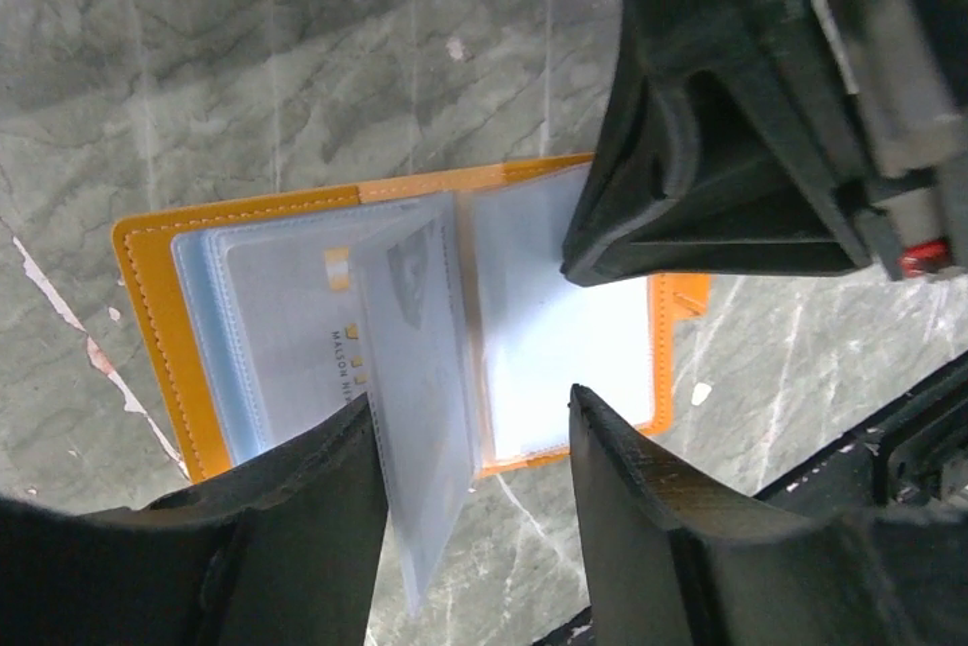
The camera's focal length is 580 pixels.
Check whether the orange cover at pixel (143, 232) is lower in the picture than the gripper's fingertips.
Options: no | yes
no
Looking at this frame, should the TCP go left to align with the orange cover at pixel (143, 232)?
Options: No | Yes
Yes
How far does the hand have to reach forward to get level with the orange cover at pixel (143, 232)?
0.024m
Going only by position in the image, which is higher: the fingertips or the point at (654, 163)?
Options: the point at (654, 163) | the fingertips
the point at (654, 163)
